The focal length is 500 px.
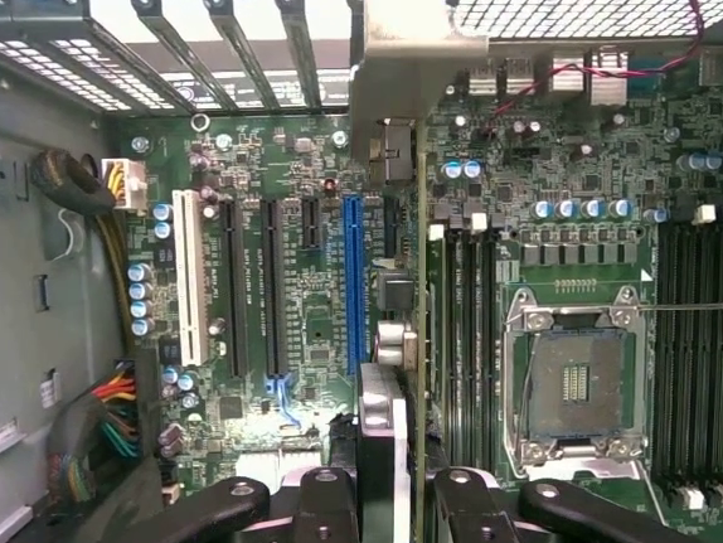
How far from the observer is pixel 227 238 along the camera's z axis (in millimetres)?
242

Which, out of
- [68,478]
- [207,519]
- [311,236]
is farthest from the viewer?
[311,236]

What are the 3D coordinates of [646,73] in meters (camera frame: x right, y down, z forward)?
(0.139, -0.096, 0.242)

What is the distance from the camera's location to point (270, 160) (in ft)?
0.819

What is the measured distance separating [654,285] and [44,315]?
0.942 ft

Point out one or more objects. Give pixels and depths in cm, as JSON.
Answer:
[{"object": "motherboard", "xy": [310, 306], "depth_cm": 25.3}, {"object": "gpu", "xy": [383, 418], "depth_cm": 12.1}]

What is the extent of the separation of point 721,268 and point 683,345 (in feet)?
0.145

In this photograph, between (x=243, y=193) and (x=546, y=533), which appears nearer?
(x=546, y=533)

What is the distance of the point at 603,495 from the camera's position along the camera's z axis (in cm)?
26.5

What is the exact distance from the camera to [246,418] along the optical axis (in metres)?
0.255

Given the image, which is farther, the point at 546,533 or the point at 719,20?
the point at 719,20

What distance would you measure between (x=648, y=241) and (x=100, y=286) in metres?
0.276

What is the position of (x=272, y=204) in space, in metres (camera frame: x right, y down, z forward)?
(-0.043, -0.032, 0.241)

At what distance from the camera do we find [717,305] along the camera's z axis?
0.254m

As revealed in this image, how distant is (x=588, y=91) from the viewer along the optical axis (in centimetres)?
22.6

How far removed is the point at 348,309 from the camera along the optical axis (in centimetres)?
25.0

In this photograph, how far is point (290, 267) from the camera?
0.828ft

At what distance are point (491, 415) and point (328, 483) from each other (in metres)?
0.173
